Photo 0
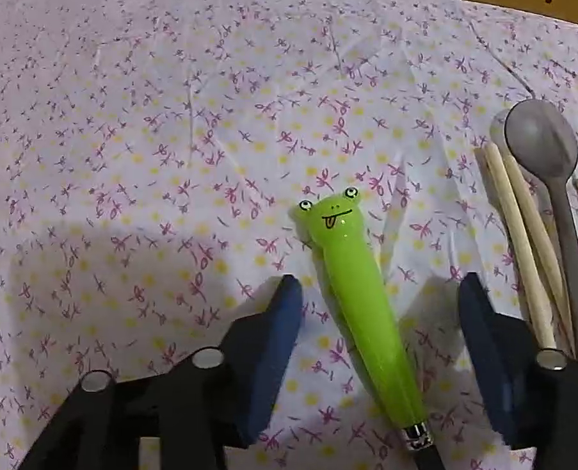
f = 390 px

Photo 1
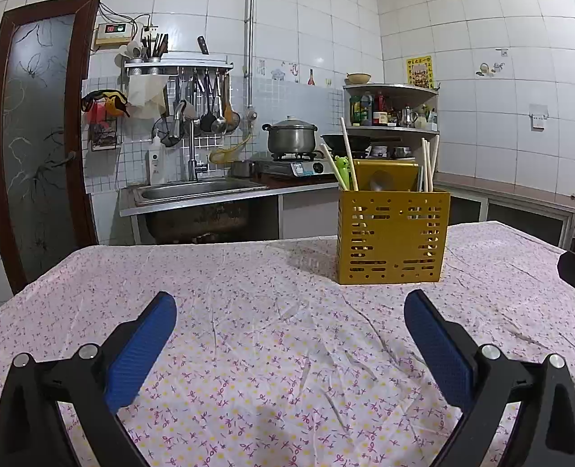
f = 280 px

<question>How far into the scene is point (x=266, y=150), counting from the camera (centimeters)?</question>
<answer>162.9 centimetres</answer>
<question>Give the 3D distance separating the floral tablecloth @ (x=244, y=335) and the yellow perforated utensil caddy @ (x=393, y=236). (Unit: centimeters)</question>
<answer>22.3 centimetres</answer>
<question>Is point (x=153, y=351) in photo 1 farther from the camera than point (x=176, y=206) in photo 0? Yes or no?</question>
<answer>no</answer>
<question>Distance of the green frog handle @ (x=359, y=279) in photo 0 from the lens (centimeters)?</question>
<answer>12.1 centimetres</answer>
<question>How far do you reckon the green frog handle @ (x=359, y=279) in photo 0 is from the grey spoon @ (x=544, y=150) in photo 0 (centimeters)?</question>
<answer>9.7 centimetres</answer>
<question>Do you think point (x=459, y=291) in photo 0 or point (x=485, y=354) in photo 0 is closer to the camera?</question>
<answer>point (x=485, y=354) in photo 0</answer>
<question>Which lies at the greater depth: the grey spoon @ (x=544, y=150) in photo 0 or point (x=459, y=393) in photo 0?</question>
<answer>the grey spoon @ (x=544, y=150) in photo 0</answer>
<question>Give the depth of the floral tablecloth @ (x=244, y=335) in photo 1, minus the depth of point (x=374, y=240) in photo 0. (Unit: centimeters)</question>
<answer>13.4 centimetres</answer>
